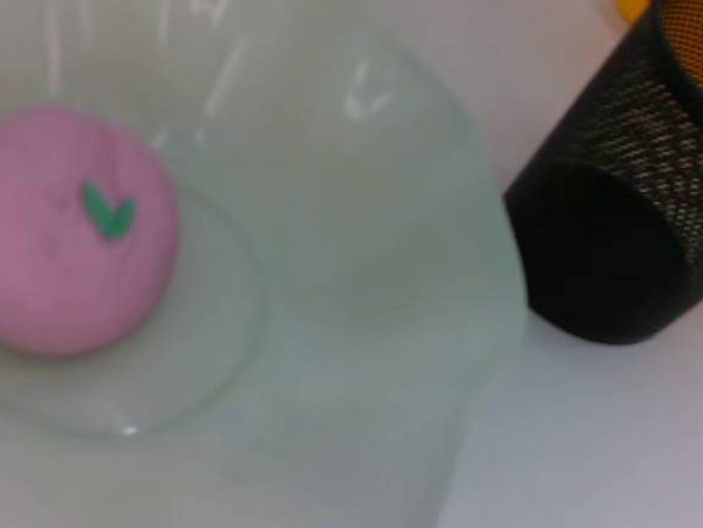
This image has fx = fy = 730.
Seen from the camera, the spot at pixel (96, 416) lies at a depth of 20.8 centimeters.
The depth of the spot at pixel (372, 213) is 24.2 centimeters.
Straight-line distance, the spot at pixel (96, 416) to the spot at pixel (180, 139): 10.2 centimeters.
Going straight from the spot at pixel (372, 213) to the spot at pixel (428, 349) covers 5.6 centimeters.
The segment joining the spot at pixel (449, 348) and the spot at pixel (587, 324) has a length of 8.5 centimeters.
